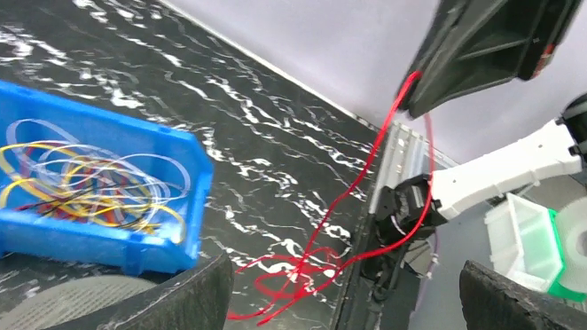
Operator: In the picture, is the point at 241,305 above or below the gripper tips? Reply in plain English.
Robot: The point at 241,305 appears below the gripper tips in the picture.
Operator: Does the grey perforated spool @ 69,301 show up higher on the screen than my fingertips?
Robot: No.
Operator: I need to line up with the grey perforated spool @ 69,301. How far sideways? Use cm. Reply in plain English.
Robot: 26.9 centimetres to the left or so.
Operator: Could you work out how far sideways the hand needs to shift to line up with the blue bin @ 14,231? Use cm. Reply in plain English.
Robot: Close to 32.4 centimetres to the left.
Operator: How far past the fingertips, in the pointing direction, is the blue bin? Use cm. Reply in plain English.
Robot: About 14.4 centimetres.
